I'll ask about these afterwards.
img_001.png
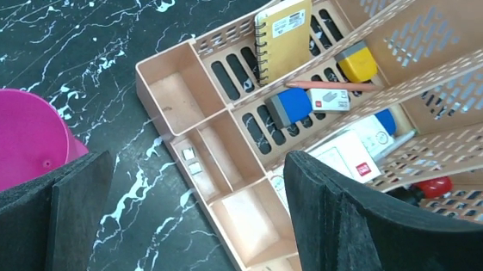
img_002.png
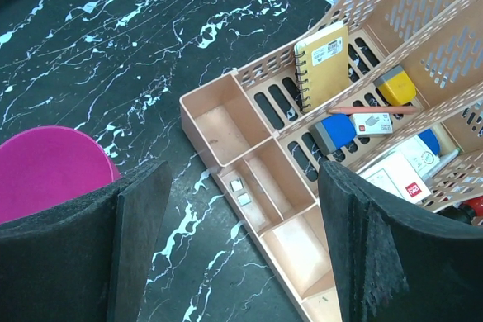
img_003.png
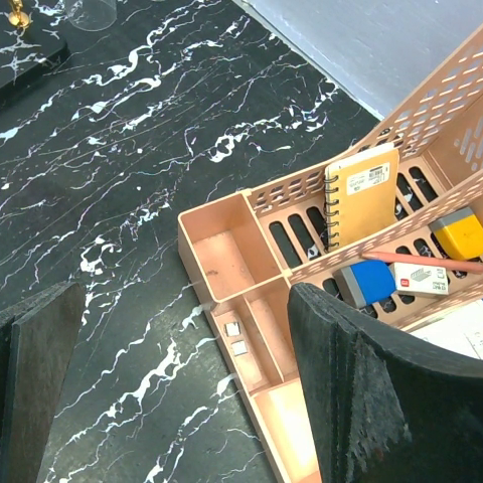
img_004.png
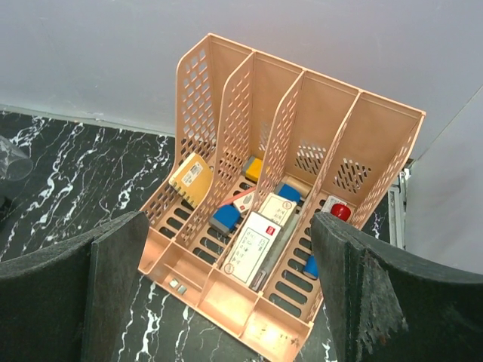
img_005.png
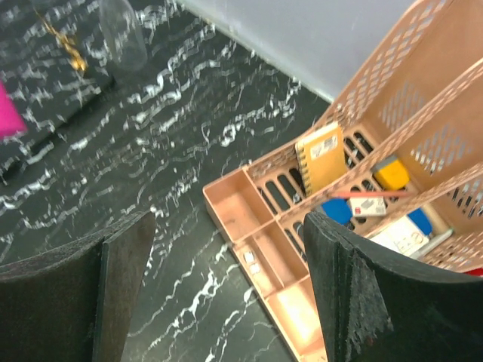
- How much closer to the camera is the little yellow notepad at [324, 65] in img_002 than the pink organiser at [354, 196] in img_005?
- 2.6 inches
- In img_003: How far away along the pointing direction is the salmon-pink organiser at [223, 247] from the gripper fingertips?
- 7.3 inches
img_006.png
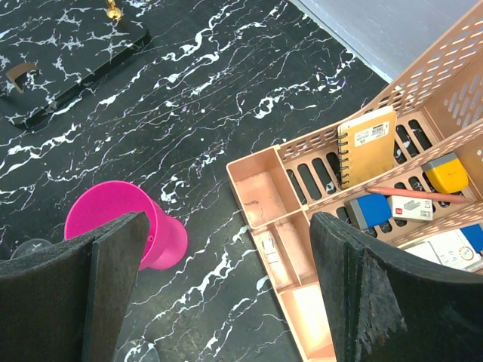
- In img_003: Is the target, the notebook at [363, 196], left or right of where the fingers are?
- Right
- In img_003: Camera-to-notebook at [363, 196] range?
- 15.4 inches
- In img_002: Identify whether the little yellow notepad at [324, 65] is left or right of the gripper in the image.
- Right
